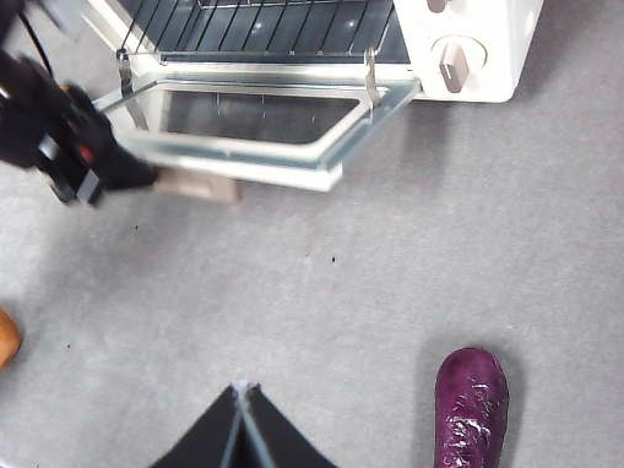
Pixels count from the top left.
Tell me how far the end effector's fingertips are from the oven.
Roughly 0.332 m.
